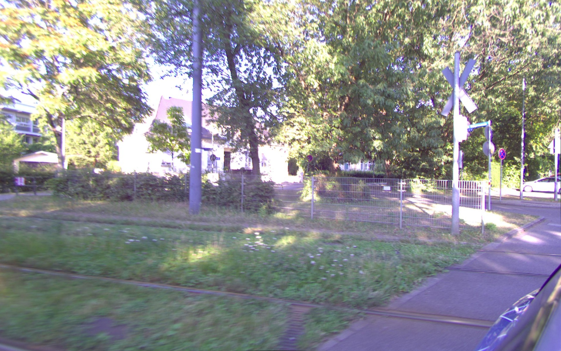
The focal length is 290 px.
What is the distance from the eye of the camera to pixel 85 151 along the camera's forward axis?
38.3 meters

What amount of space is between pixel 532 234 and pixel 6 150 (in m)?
48.0

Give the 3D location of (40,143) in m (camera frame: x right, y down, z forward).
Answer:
(-34.09, -3.95, 41.80)

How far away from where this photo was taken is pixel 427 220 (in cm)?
858

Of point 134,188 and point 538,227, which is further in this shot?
point 134,188

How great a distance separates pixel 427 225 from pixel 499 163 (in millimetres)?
26469

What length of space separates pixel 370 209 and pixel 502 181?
2605cm

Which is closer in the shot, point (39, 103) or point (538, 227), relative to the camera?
point (538, 227)

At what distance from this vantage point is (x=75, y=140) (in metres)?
38.0

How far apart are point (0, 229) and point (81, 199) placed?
6430 mm

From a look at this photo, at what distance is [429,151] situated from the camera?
945 inches

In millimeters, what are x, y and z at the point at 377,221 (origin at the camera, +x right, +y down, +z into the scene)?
(2942, 1379, 8500)

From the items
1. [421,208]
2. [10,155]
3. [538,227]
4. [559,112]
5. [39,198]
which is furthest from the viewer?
[10,155]

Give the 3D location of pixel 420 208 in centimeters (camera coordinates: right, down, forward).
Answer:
(542, 132, 1097)

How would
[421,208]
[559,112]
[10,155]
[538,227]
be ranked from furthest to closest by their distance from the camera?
[10,155]
[559,112]
[421,208]
[538,227]

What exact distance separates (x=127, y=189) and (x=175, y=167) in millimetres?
2256

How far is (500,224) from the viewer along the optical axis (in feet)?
26.3

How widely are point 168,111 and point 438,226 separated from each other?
20028 mm

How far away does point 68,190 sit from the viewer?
43.8ft

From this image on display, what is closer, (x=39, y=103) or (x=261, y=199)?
(x=261, y=199)

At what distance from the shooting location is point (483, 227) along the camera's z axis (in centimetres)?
736

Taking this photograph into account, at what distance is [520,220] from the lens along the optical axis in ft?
29.6

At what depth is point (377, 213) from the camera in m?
9.88
